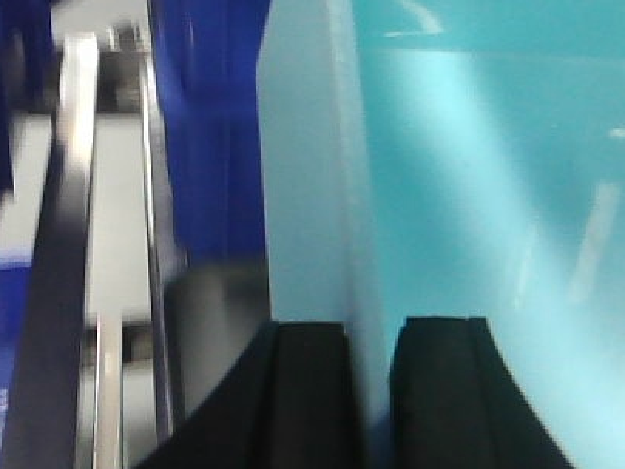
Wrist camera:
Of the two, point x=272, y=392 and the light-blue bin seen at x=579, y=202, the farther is the light-blue bin seen at x=579, y=202.
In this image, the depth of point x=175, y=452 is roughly 9cm.
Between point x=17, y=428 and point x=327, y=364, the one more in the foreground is point x=327, y=364.
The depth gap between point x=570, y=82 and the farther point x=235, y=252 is 38cm.
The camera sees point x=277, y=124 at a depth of 22cm.
